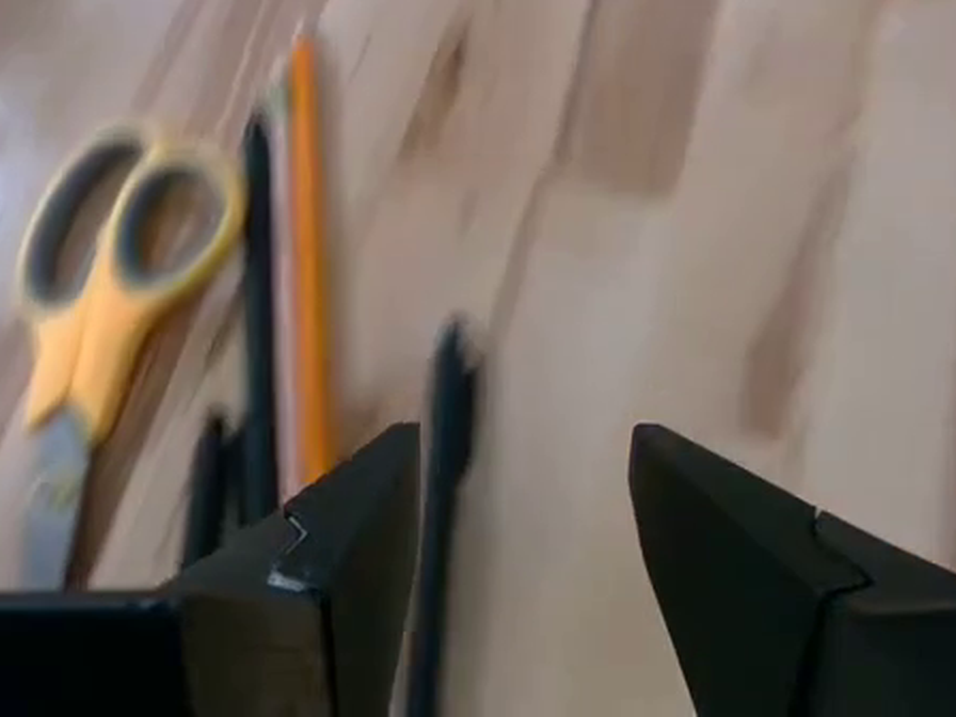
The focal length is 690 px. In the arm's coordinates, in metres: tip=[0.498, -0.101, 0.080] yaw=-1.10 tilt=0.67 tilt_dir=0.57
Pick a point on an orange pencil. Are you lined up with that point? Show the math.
Orange pencil: at (304, 269)
Going straight down, the gripper lands at: (539, 507)
Offset right in the picture ≈ -0.070 m
Offset up in the picture ≈ 0.069 m
Picture right, in the arm's axes = (cos(yaw), sin(yaw)) = (cos(-1.10), sin(-1.10)) = (0.454, -0.891)
Picture up, in the arm's axes = (-sin(yaw), cos(yaw)) = (0.891, 0.454)
Move = offset right × picture right + offset up × picture up = -0.070 × (0.454, -0.891) + 0.069 × (0.891, 0.454) = (0.030, 0.094) m
Target = tip + move = (0.498, -0.101) + (0.030, 0.094) = (0.528, -0.007) m
Distance to move = √(0.030² + 0.094²) = 0.099 m
Lined up (within 0.02 m)? 0.099 ≥ 0.02, so no
